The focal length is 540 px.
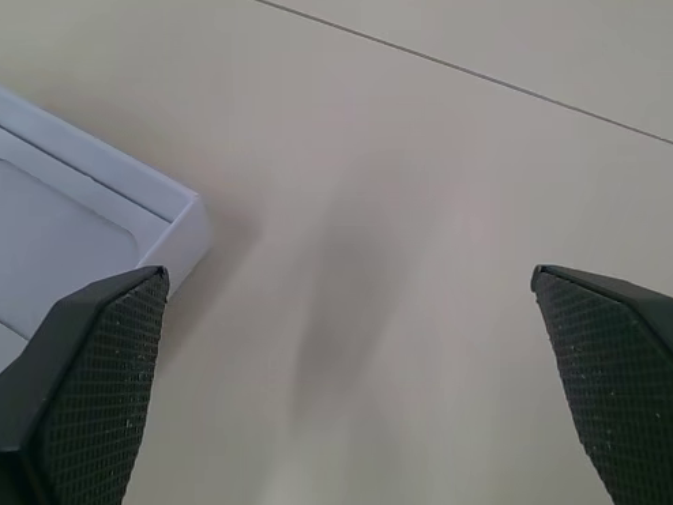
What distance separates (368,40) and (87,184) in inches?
5.26

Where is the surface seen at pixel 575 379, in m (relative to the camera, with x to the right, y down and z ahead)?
(0.039, 0.021, 0.090)

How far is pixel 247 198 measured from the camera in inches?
7.36

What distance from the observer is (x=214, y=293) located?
168 mm

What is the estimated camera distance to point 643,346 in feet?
0.239

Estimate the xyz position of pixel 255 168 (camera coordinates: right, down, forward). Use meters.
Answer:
(-0.030, -0.031, 0.195)

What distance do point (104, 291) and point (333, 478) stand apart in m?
0.092

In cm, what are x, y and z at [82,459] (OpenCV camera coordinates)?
(-3.0, 2.5, 6.2)

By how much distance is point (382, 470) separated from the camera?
0.146 m

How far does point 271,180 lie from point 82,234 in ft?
0.226

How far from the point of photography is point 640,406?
7.2cm

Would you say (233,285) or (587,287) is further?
(233,285)

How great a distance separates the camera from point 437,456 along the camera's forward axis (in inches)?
5.83

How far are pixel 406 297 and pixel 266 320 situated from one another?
4.5 cm

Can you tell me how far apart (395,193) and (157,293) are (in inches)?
4.57

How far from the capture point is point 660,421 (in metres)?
0.069

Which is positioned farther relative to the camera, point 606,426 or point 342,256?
point 342,256

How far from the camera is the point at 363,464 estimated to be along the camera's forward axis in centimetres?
14.7

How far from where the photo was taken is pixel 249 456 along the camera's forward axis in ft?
0.474
